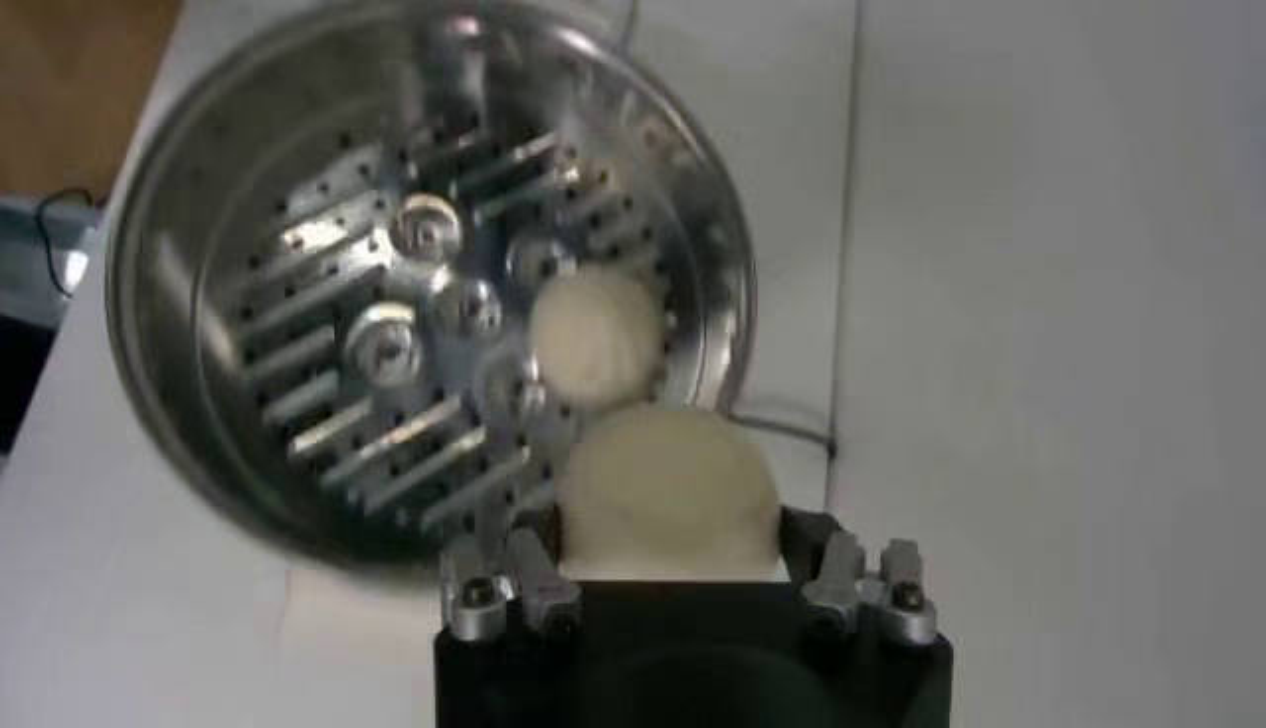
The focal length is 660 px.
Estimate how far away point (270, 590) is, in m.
0.46
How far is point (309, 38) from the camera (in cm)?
32.4
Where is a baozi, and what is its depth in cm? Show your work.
Position in the image: (598, 337)
Opposite edges: (597, 266), (597, 410)
Size in the image = 410 - 266 = 144 px
Physical size ~ 8.1 cm
Depth = focal length * physical size / size in the image = 660 * 8.1 / 144 = 37.1 cm
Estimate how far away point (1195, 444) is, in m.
0.65
